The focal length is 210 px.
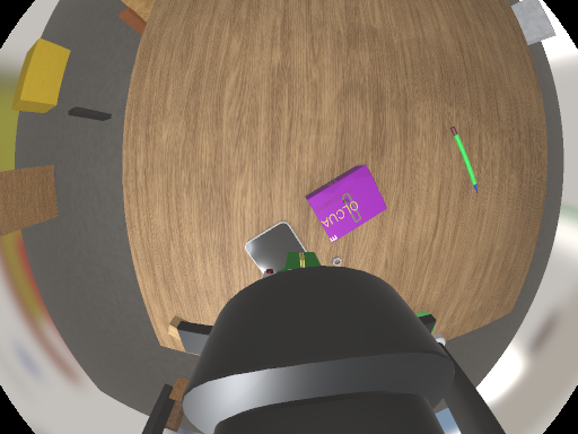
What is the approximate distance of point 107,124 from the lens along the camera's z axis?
3.508 feet

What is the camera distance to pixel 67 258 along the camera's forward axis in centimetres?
132.9

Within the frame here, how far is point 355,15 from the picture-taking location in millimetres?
214

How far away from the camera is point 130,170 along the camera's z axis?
10.57 inches

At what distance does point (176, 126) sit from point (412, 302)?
0.508 m

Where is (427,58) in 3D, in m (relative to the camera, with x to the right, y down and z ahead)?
(0.240, -0.275, 0.228)

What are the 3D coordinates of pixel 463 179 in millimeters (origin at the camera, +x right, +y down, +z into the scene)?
(313, -68, 276)

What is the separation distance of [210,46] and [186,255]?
334 mm

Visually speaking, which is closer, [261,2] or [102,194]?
[261,2]

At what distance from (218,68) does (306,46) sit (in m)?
0.133

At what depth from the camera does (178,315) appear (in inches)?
13.00

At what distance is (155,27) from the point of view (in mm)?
207

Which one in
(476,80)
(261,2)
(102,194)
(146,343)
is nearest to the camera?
(261,2)

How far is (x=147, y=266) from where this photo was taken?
307mm

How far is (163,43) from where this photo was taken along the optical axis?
0.219m

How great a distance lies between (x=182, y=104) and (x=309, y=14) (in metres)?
0.248
